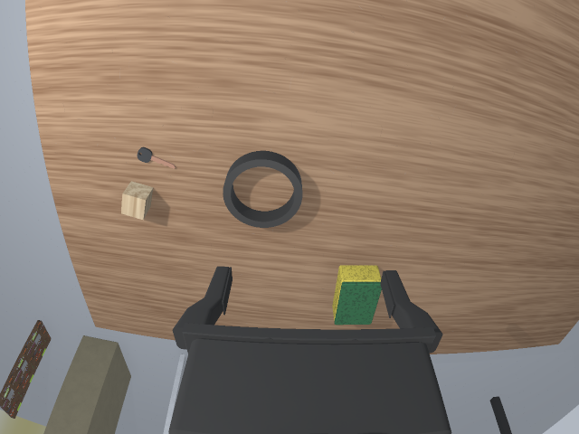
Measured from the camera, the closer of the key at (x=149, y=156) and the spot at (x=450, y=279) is the key at (x=149, y=156).
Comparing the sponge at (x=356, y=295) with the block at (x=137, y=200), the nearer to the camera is the block.
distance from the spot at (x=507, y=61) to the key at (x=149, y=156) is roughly 45 cm
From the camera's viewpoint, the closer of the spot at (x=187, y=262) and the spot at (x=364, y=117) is the spot at (x=364, y=117).
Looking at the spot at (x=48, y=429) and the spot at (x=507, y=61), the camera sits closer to the spot at (x=507, y=61).
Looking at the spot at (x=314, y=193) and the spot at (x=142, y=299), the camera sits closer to the spot at (x=314, y=193).
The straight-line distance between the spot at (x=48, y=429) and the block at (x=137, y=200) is 211 cm.
